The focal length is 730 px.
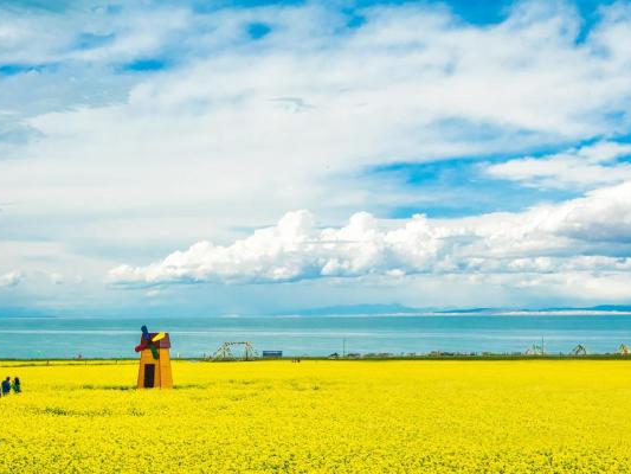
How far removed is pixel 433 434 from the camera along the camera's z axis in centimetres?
2973

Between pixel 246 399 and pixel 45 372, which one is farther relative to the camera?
pixel 45 372

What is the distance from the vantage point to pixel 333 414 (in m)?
35.4

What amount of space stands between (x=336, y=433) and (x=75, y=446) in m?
10.2

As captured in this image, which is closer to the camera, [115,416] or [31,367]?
[115,416]

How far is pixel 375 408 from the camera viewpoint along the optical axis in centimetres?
3775

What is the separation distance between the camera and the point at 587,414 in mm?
35483

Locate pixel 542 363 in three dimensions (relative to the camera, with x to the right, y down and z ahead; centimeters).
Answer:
(2335, 1296, 7422)

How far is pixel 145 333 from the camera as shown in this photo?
145 ft

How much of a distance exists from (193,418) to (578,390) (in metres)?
25.7

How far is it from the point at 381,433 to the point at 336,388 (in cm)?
1808

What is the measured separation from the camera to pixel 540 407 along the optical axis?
3801 cm

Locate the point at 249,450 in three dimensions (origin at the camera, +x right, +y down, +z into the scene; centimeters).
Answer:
(-240, 774, 2637)

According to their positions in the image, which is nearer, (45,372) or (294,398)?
(294,398)

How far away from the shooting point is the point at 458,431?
30258 mm

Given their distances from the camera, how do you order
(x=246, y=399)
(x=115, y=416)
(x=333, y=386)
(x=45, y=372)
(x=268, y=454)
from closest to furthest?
1. (x=268, y=454)
2. (x=115, y=416)
3. (x=246, y=399)
4. (x=333, y=386)
5. (x=45, y=372)

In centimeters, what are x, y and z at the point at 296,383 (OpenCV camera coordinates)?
(-132, 1024, 5094)

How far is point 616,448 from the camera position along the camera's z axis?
1057 inches

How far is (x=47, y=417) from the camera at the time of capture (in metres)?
34.0

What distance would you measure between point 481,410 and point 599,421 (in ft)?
19.0

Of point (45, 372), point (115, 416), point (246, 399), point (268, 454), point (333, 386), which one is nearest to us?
point (268, 454)

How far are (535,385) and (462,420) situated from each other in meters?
18.1

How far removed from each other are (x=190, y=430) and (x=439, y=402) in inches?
601
